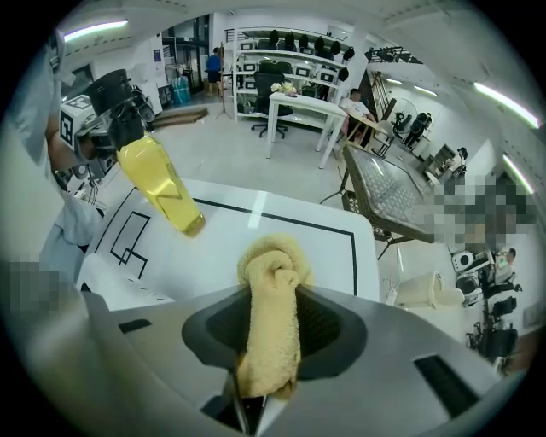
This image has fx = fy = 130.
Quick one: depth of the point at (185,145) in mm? 1767
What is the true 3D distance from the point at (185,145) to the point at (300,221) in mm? 2585
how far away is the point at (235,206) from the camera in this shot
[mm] 222
